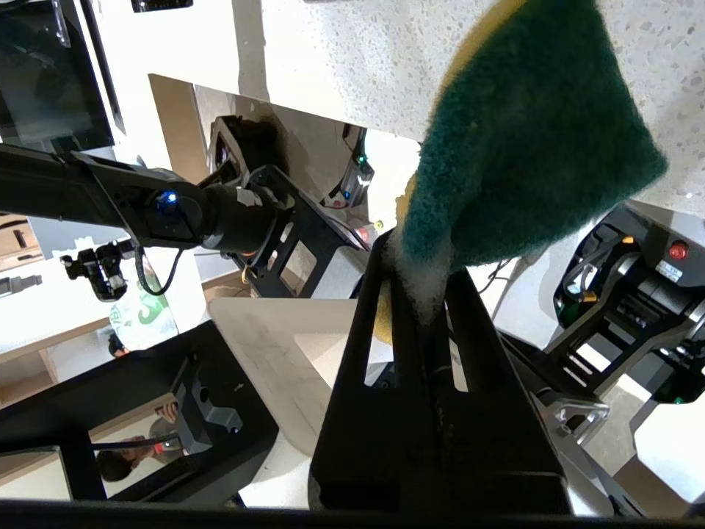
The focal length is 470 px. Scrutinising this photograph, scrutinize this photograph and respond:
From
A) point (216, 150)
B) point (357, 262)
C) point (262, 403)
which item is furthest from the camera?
point (216, 150)

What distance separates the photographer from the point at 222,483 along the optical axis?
239 mm

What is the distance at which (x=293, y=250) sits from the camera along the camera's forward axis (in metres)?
0.62

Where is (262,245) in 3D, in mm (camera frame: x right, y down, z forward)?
(-118, -26, 631)

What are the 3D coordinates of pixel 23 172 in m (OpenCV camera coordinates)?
(-0.302, -0.085, 0.442)

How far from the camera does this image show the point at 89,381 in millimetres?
263

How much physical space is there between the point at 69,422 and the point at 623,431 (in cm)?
110.6

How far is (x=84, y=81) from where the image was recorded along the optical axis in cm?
123.6

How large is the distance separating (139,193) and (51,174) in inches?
3.22

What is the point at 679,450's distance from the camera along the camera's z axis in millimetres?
901

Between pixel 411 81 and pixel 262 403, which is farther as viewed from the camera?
pixel 411 81

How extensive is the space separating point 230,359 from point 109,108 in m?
1.28

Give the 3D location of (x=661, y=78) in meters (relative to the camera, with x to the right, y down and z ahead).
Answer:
(0.138, -0.083, 0.205)

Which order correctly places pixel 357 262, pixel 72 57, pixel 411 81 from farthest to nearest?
1. pixel 72 57
2. pixel 357 262
3. pixel 411 81

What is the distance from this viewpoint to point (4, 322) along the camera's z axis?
9.666 ft

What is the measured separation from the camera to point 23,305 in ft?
9.88

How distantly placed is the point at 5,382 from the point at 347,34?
5509 mm

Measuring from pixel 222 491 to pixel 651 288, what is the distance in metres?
0.90

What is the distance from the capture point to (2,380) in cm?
456.5

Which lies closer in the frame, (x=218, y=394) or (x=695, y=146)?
(x=695, y=146)

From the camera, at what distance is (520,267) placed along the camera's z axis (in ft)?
3.56

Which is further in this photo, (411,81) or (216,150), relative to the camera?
(216,150)

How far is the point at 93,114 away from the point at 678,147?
1.41m
